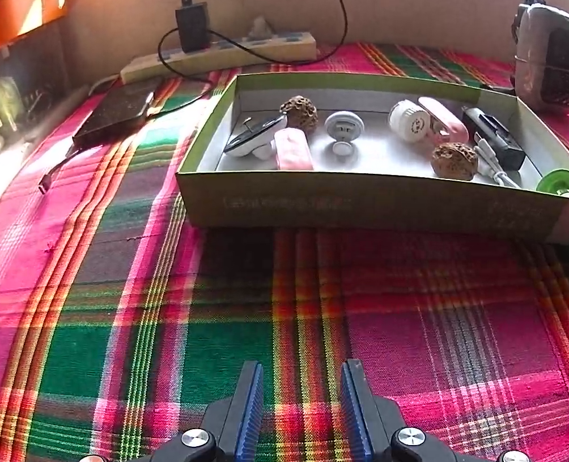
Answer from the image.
**Question:** Of the two, the spot at pixel (411,242) and the spot at pixel (203,429), which is closest to the camera?
**Answer:** The spot at pixel (203,429)

**Question:** I'd like the distance from the camera to the spot at pixel (393,343). (in inches)
**Answer:** 5.1 in

**Question:** Could you work out the distance between the spot at pixel (467,69) and the spot at pixel (471,154)? (in inches)
**Answer:** 12.9 in

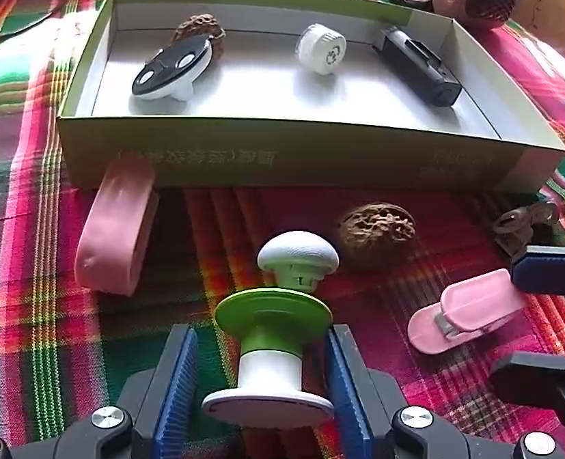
**Question:** Of the two, the spot at pixel (71,44) and the spot at pixel (374,320), which is closest to the camera?
**Answer:** The spot at pixel (374,320)

**Question:** I'd like the distance from the camera to the spot at pixel (354,349). (in inches)
**Answer:** 4.1 in

**Question:** Could you work out the distance between the spot at pixel (227,81) and the spot at pixel (71,44)? (in inches)
**Answer:** 4.4 in

